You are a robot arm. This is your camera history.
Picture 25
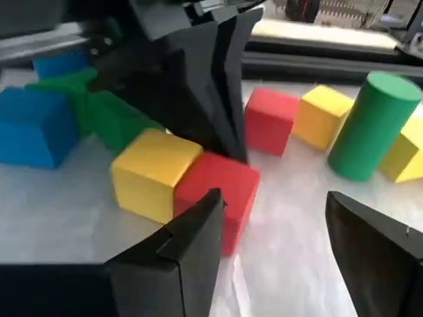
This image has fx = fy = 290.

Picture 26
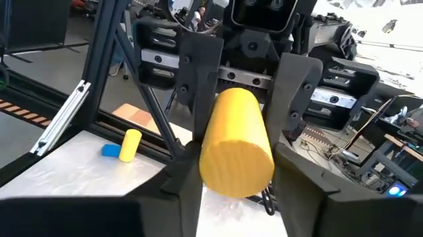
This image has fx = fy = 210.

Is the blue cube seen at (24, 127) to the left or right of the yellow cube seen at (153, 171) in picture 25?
Left.

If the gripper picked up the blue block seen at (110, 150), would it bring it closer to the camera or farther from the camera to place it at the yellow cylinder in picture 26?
Closer.

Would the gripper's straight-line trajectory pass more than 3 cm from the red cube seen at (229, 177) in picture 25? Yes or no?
No.

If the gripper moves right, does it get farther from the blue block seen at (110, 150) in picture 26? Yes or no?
Yes.

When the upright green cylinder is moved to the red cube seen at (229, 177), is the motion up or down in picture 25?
Down.

